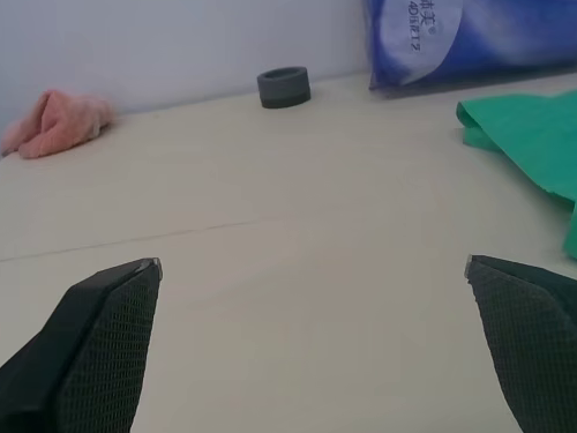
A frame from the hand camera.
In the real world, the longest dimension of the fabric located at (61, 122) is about 0.145 m.
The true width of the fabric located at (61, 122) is 0.076 m.
